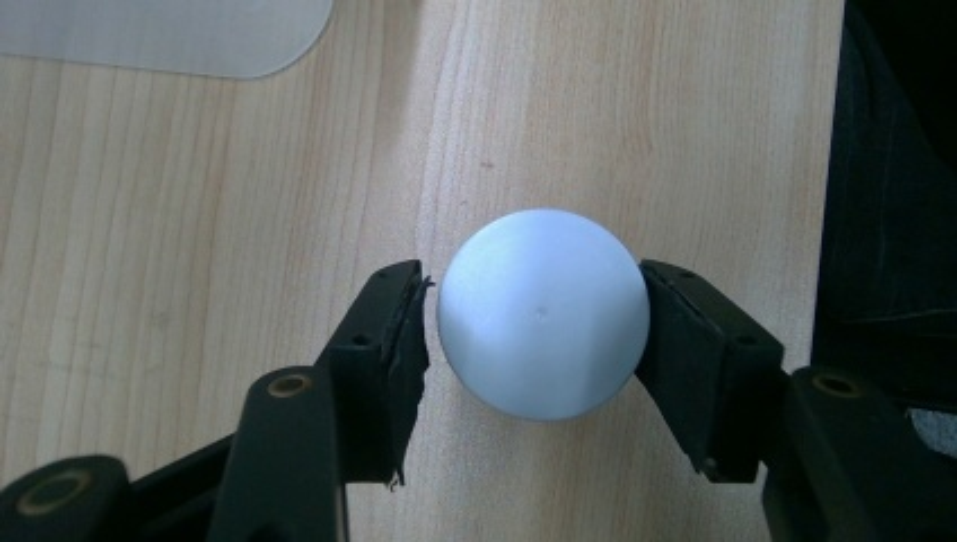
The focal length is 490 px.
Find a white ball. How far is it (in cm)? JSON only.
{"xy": [542, 294], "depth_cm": 8.8}
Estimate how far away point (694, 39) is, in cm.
14.6
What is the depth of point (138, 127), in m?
0.163
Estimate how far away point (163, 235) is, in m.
0.160
